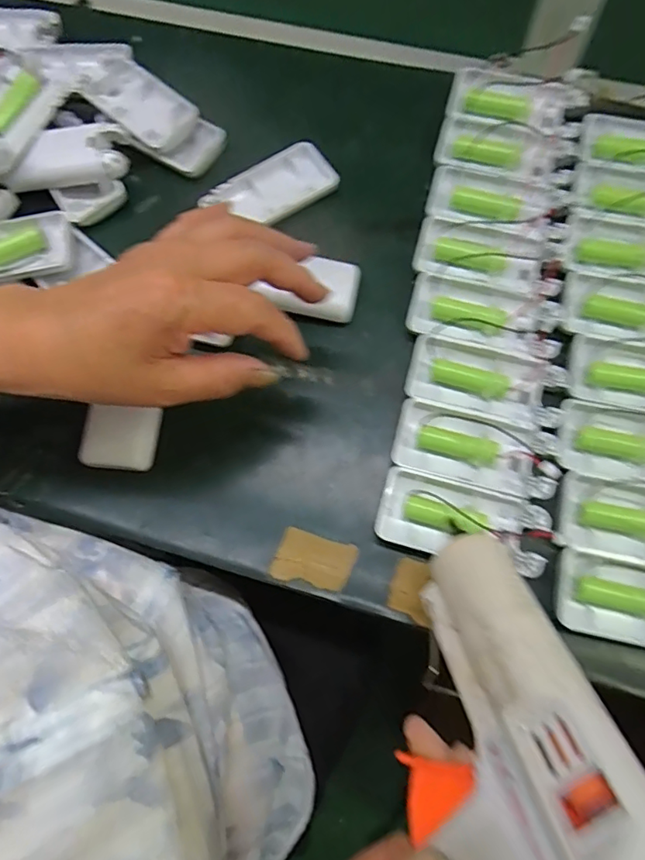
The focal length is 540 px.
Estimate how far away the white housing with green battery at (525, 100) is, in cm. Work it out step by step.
Edge pixels: (453, 81), (588, 106)
Real size ≈ 10.5 cm
Size in pixels = √((588 - 453)² + (106 - 81)²) = 137 px
Distance = focal length × real size / size in pixels = 540 × 10.5 / 137 = 41.4 cm
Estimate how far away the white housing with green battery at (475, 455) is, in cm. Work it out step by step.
Edge pixels: (396, 430), (561, 475)
Real size ≈ 10.7 cm
Size in pixels = √((561 - 396)² + (475 - 430)²) = 171 px
Distance = focal length × real size / size in pixels = 540 × 10.7 / 171 = 33.8 cm
